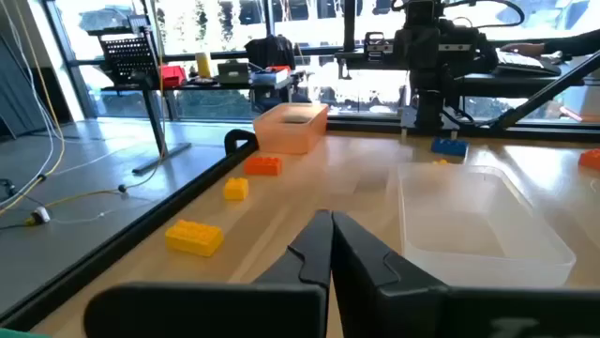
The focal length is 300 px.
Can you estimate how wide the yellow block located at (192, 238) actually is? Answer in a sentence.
The yellow block located at (192, 238) is approximately 3.6cm in width.
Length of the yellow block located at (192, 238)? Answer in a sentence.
Lengthwise, the yellow block located at (192, 238) comes in at around 7.0cm.
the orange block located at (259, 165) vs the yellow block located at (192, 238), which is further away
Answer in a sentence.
Checking the orange block located at (259, 165) against the yellow block located at (192, 238), the farther from the camera turns out to be the orange block.
